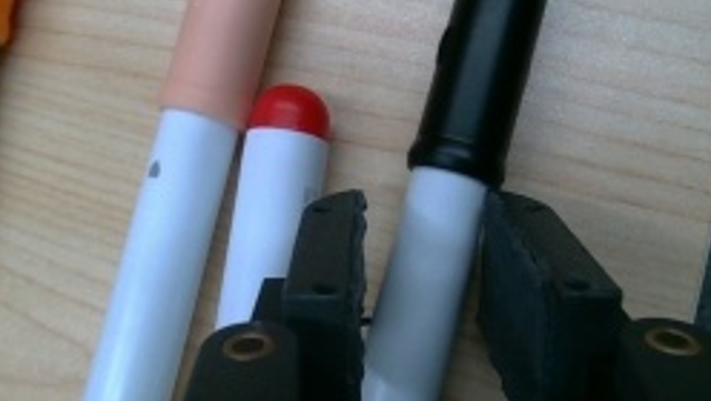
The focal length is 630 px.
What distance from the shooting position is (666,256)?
0.113 metres

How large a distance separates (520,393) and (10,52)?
124 millimetres

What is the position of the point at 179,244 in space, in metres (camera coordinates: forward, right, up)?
(0.111, -0.031, -0.008)

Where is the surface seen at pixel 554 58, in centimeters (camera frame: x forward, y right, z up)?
(12.1, 3.9, 2.8)

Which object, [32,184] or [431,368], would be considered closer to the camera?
[431,368]

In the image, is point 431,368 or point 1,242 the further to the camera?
point 1,242

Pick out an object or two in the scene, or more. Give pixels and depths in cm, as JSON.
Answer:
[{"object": "red-cap marker", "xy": [273, 184], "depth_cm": 11.2}]

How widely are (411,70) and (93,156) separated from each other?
6.7cm

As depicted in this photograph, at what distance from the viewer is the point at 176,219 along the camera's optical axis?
0.364ft

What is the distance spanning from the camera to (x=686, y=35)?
11.8 cm

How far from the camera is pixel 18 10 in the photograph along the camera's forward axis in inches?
5.34

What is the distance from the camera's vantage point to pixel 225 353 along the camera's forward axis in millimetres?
66

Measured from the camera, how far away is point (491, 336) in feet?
0.286

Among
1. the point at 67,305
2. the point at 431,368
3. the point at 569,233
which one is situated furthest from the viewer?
the point at 67,305

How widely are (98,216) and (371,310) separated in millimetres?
64

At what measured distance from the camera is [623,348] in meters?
0.065

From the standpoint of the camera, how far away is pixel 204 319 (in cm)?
12.1
